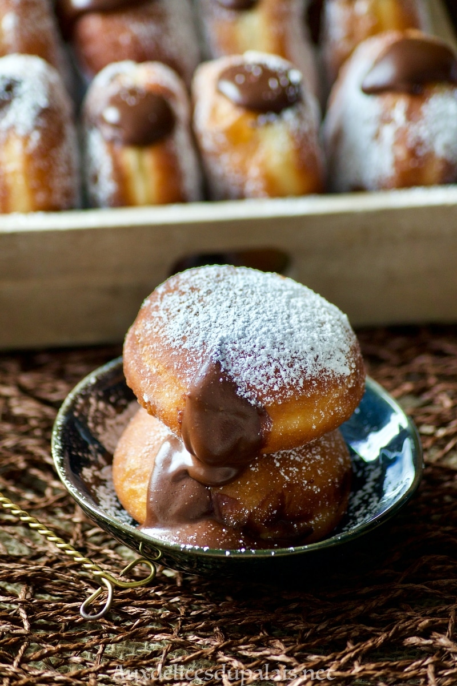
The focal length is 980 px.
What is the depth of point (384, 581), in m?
0.32
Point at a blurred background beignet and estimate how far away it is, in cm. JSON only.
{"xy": [256, 128], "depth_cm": 47.1}
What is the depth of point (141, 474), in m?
0.32
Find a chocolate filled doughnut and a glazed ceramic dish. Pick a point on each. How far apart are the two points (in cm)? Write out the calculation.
Chocolate filled doughnut: at (241, 362), depth: about 29.7 cm
Glazed ceramic dish: at (362, 517), depth: about 31.3 cm
Gap in the image plane: about 6.3 cm
Depth gap = 31.3 - 29.7 = 1.6 cm
Total distance = sqrt(gap in the image plane^2 + depth gap^2) = sqrt(6.3^2 + 1.6^2) = 6.5 cm
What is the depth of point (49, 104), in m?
0.47
